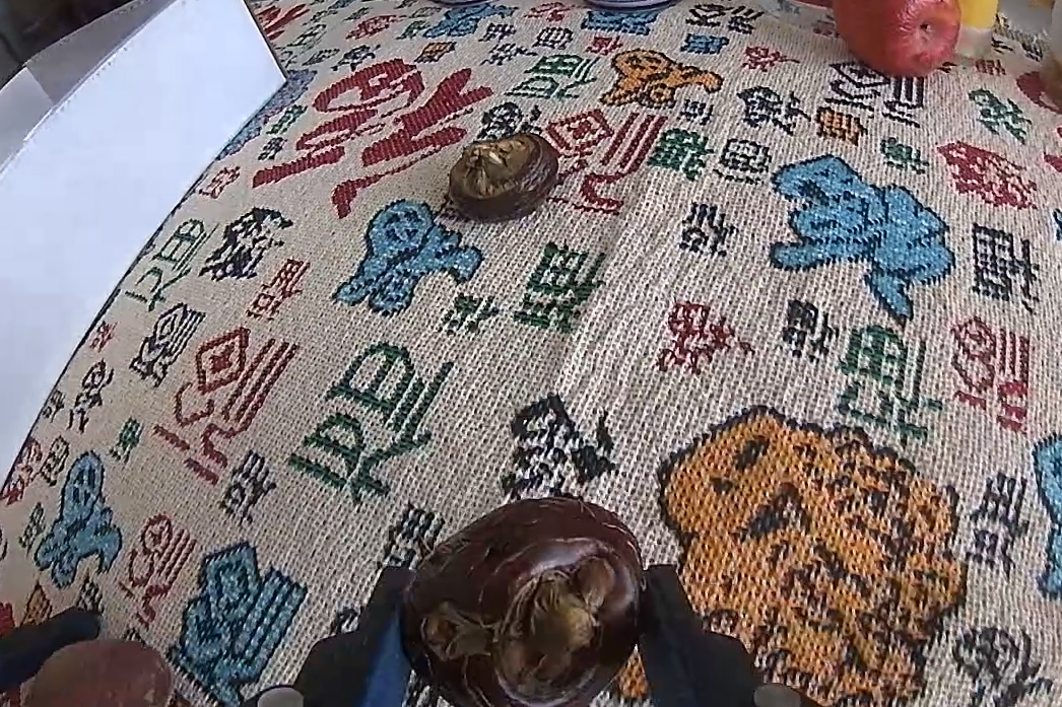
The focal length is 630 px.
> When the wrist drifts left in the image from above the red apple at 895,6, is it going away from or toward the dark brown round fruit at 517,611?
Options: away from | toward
toward
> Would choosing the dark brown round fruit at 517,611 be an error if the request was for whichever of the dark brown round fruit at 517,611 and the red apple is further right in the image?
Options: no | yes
yes
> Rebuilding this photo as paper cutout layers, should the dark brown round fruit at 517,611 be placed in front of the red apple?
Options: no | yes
yes
